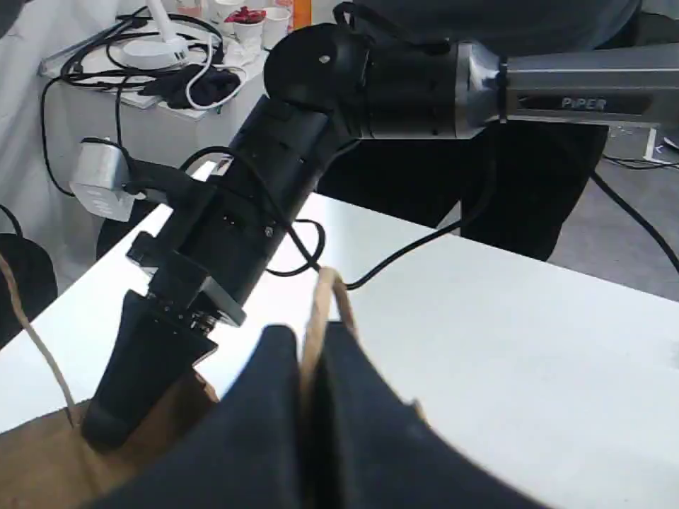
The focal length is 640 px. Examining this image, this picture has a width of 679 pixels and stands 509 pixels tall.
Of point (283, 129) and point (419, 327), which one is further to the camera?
point (419, 327)

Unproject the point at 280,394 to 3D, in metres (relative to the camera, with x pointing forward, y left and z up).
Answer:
(0.090, 0.008, -0.019)

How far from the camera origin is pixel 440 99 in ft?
1.280

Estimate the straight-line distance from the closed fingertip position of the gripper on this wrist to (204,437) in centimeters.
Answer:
4.7

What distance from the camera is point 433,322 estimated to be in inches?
28.16

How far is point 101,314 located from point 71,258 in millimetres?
1059

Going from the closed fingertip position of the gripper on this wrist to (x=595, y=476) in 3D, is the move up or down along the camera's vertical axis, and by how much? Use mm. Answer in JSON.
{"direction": "down", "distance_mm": 170}

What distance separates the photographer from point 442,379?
0.656 meters

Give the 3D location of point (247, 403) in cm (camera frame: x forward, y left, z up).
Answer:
(8.7, 1.2, -2.0)

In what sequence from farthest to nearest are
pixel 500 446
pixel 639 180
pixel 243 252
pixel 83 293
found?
1. pixel 639 180
2. pixel 83 293
3. pixel 500 446
4. pixel 243 252

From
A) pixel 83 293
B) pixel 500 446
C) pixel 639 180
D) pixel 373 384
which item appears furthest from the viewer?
pixel 639 180

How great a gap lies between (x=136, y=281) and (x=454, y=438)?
38.9cm

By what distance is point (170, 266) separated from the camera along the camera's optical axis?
355mm

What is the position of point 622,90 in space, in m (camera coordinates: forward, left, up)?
(0.370, -0.160, 0.093)

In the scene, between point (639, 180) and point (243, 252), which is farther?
point (639, 180)

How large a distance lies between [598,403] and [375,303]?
241 millimetres

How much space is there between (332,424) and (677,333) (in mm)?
736

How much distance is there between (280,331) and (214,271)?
262mm

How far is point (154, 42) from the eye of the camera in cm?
164.8

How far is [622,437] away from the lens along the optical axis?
2.031 ft

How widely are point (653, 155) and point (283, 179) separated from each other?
2.545 m

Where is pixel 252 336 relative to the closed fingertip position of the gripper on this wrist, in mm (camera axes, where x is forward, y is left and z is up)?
(563, 86, -66)

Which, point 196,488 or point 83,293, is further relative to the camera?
point 83,293

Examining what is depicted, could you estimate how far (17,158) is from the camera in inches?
54.98

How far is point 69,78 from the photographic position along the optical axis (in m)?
1.414

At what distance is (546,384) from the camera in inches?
26.03

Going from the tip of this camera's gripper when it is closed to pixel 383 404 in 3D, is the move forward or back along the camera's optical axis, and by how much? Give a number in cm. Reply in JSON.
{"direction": "back", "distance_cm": 3.4}
